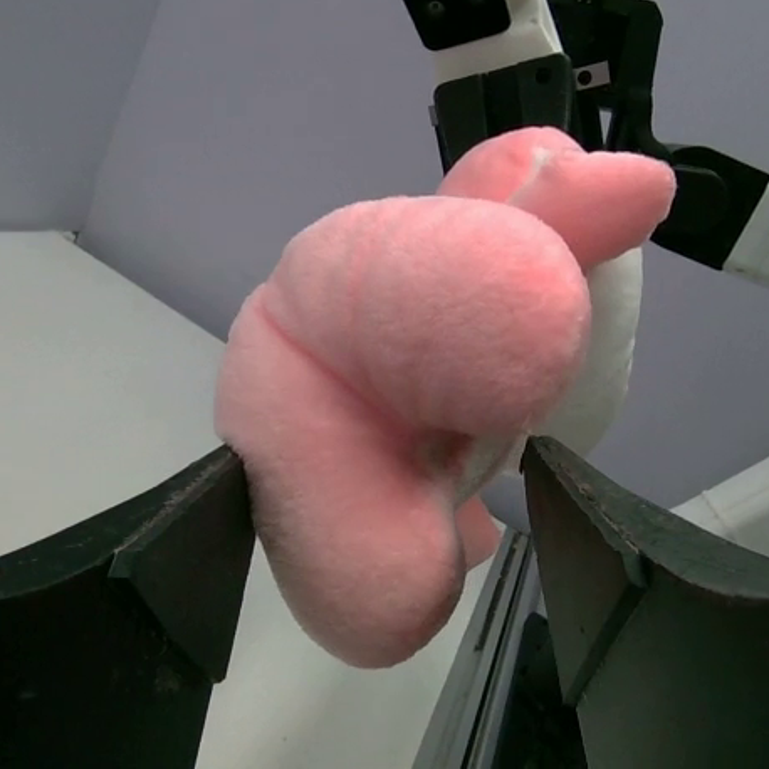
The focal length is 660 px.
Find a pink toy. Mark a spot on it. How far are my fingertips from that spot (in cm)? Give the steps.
Where the fingertips would meet: at (393, 447), depth ≈ 14.9 cm
Pink toy: at (420, 331), depth ≈ 11.4 cm
Ahead = object depth − fingertip depth = 11.4 − 14.9 = -3.5 cm
Right of the fingertips ≈ 0.6 cm
Down from the fingertips ≈ -2.4 cm
Total distance = √(ahead² + right² + down²) = √((-3.5)² + 0.6² + (-2.4)²) = 4.3 cm
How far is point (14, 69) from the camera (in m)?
0.700
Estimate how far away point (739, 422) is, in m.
0.730
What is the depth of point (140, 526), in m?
0.092
